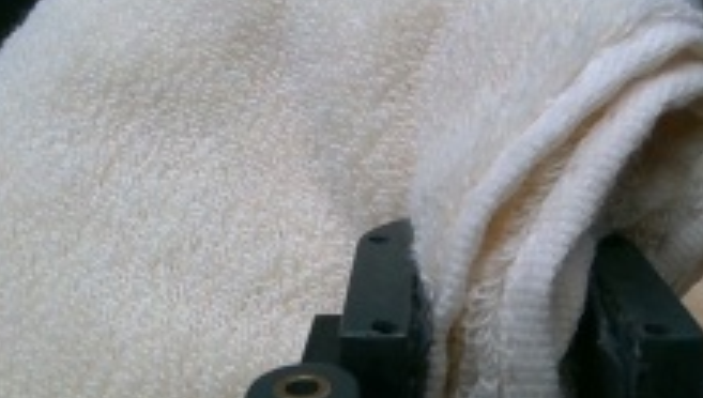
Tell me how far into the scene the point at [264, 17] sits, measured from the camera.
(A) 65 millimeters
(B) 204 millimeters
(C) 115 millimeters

C

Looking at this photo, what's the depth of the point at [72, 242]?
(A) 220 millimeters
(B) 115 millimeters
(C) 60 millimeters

B

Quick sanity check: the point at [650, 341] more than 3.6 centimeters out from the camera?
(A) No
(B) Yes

B

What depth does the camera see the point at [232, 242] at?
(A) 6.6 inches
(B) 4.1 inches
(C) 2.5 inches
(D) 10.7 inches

B

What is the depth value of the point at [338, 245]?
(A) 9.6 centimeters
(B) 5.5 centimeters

A

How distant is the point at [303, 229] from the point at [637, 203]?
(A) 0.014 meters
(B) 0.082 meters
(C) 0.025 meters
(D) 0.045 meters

D

